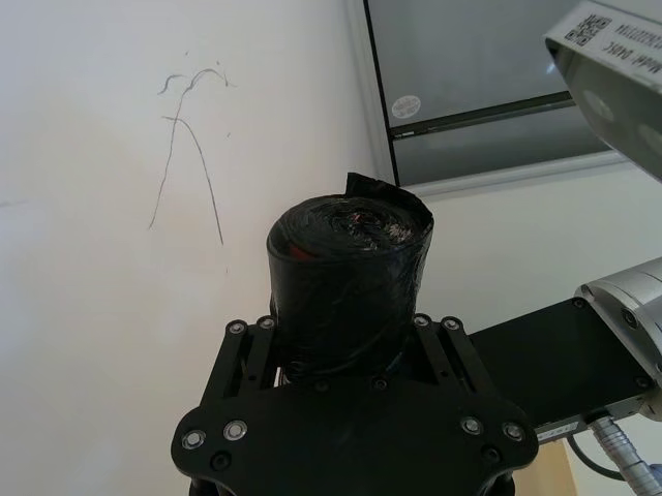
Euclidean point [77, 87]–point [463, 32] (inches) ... 29
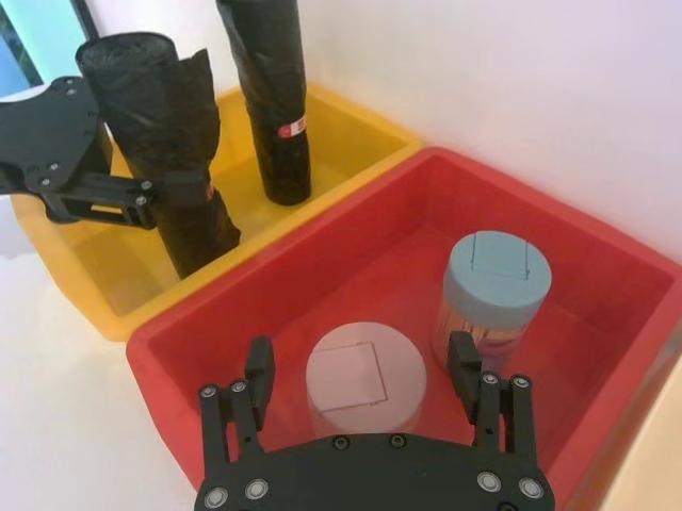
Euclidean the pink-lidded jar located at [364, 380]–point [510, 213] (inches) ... 6
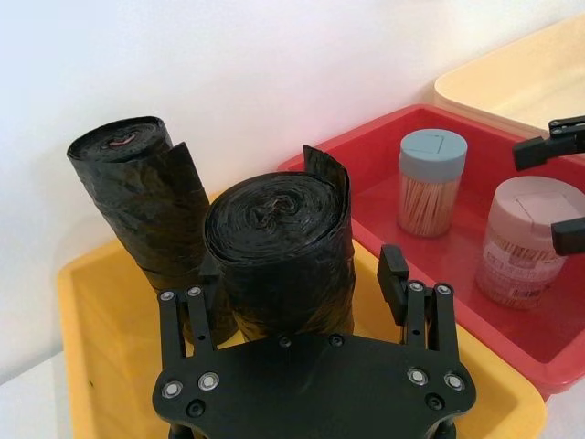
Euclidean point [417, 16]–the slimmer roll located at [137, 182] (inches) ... 13
